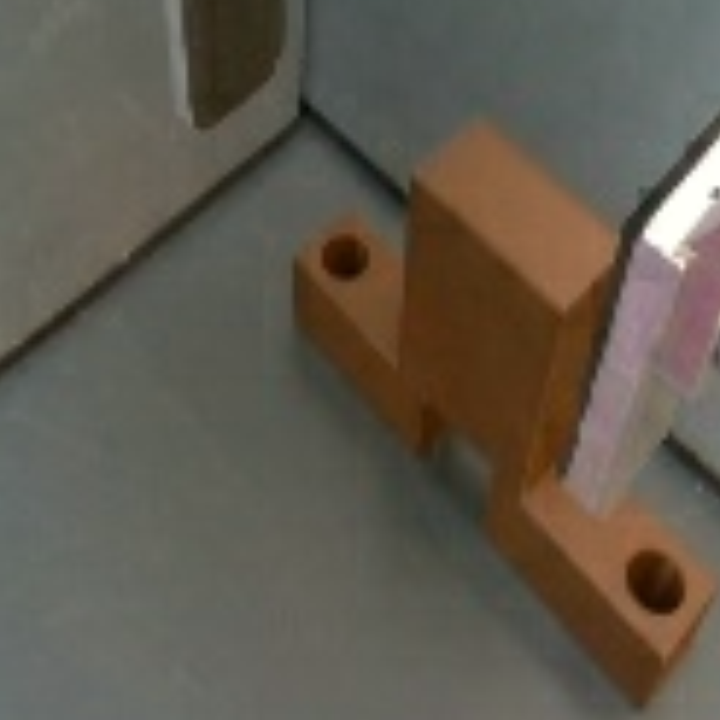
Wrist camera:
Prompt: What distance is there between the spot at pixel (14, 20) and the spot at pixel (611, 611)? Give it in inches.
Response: ~11.1 inches.

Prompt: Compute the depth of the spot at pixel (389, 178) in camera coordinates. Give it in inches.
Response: ~16.8 inches.

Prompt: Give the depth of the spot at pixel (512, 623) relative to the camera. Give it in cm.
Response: ~32.1 centimeters.

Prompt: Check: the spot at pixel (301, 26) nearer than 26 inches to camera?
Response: Yes.

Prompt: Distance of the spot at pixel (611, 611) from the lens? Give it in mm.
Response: ~295 millimeters.

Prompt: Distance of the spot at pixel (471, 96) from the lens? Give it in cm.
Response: ~40.7 centimeters.

